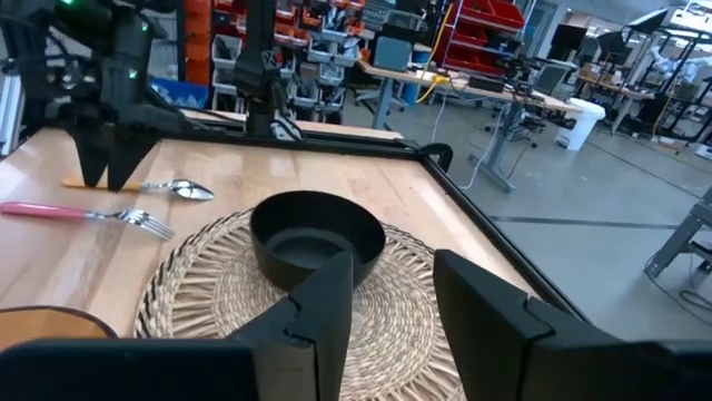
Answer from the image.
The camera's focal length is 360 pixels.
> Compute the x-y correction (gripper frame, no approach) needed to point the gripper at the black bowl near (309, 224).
7.8 cm left / 14.8 cm down
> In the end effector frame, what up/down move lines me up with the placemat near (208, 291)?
16.6 cm down
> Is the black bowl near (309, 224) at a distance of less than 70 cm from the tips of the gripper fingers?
yep
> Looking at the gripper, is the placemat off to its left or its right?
left
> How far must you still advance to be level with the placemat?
22.7 cm
